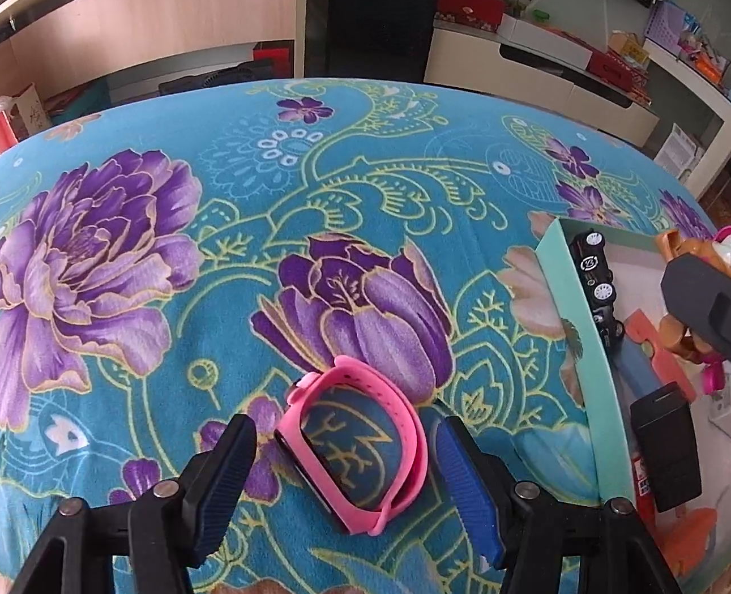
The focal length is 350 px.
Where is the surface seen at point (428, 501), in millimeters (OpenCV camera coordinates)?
(25, 77, 115)

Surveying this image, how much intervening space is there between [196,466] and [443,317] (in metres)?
0.124

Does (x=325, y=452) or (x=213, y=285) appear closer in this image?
(x=325, y=452)

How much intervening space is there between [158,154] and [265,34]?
1162 mm

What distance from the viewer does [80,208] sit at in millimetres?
175

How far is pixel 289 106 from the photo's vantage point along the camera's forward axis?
24.5 centimetres

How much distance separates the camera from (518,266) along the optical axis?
188 millimetres

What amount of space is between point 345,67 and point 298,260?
3.636 ft

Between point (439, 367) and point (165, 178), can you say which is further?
point (165, 178)

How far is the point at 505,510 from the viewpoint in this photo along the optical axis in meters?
0.067

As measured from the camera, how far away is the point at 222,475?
7.7 cm

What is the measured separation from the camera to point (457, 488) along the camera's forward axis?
9.2 centimetres

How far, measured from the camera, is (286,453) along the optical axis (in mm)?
118

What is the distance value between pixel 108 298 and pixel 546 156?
342 millimetres

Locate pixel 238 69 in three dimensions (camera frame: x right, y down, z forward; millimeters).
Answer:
(-324, -621, 745)

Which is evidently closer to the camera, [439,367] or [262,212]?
[439,367]

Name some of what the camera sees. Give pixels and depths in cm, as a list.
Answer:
- black toy car (592, 281): 15.0 cm
- flowered turquoise cloth (139, 281): 15.2 cm
- mint-rimmed shallow cardboard box (578, 326): 15.1 cm

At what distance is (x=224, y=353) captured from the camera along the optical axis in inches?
5.41
